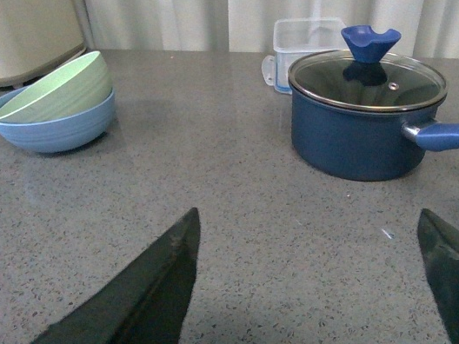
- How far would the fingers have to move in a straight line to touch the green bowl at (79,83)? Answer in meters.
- I'd put it at 0.352 meters.
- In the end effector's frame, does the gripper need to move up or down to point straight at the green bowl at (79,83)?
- Shift down.
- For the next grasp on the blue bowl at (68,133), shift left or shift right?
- Left, no doubt.
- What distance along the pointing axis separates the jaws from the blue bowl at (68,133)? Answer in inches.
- 9.9 inches ahead.
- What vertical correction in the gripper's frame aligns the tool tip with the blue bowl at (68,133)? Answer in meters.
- Go 0.112 meters down.
